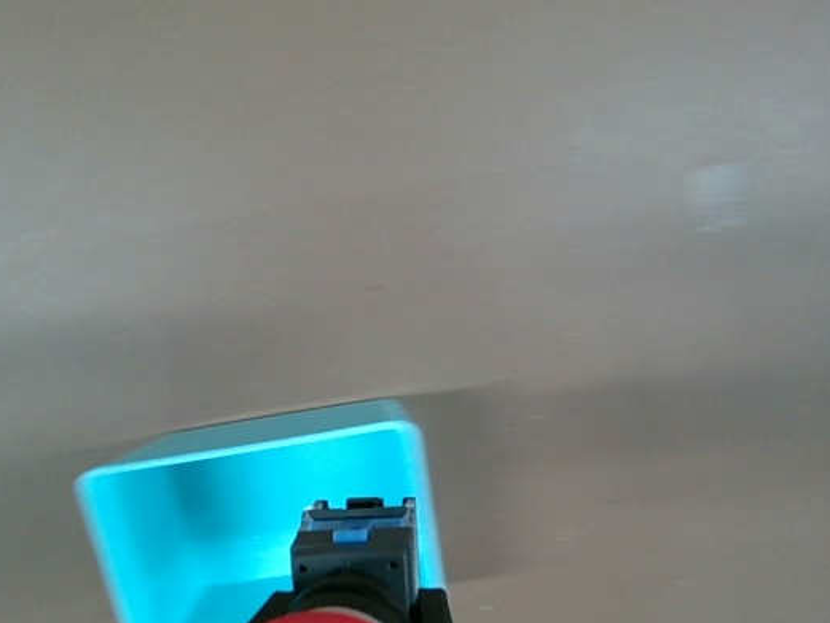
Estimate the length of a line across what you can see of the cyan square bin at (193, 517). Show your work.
Actual size ≈ 14.8 cm
Edges: (103, 574), (425, 472)
Size in pixels = √((425 − 103)² + (574 − 472)²) = 338 px
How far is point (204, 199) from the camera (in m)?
0.30
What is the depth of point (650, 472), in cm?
33.7
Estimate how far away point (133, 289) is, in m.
0.31
